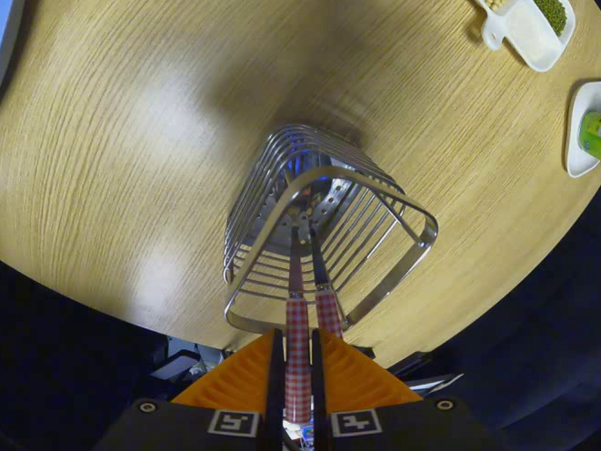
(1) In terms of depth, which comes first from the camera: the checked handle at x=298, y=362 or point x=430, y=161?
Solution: the checked handle at x=298, y=362
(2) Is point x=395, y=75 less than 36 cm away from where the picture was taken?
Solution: yes
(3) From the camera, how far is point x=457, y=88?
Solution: roughly 18.2 cm
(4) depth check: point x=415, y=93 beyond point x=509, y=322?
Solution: no
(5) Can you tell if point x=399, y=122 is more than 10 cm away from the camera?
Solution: yes
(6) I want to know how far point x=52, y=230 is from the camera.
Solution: roughly 20.2 cm
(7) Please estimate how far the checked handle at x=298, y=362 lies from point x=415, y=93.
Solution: roughly 20.6 cm
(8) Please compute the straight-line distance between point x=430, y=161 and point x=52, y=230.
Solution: roughly 33.8 cm
